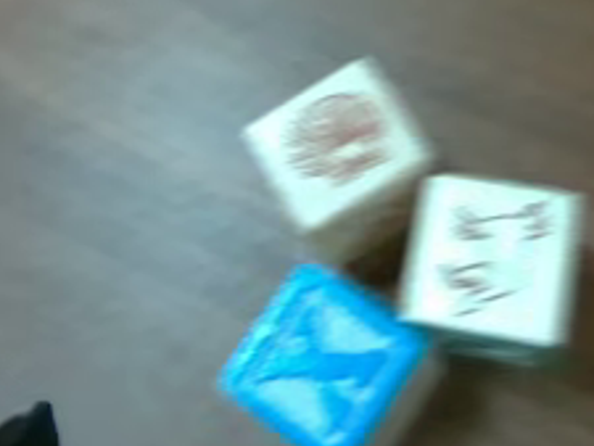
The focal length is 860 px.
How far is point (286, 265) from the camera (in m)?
0.203
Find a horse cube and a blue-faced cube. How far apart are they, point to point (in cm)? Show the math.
Horse cube: pixel (497, 236), depth ≈ 16.5 cm
Blue-faced cube: pixel (331, 373), depth ≈ 16.0 cm
Gap across the image ≈ 4.1 cm
Depth gap = 16.5 − 16.0 = 0.5 cm
Total distance = √(gap across the image² + depth gap²) = √(4.1² + 0.5²) = 4.1 cm
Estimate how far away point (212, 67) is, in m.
0.228
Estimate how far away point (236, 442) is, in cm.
18.9
